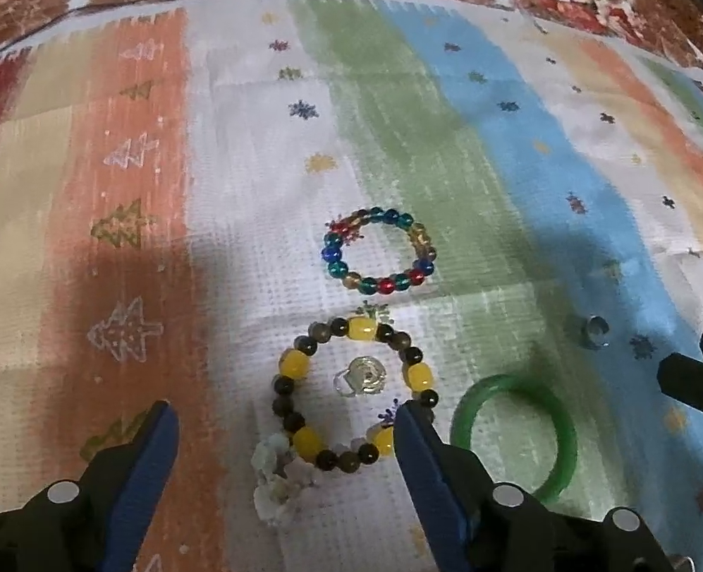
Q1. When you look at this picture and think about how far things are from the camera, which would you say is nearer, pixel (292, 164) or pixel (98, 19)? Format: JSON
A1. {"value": "pixel (292, 164)"}

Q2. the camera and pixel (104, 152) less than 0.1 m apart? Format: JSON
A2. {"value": false}

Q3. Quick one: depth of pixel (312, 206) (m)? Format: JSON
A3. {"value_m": 0.264}

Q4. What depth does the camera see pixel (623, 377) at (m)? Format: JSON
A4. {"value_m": 0.237}

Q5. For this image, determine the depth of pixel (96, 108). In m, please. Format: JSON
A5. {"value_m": 0.291}

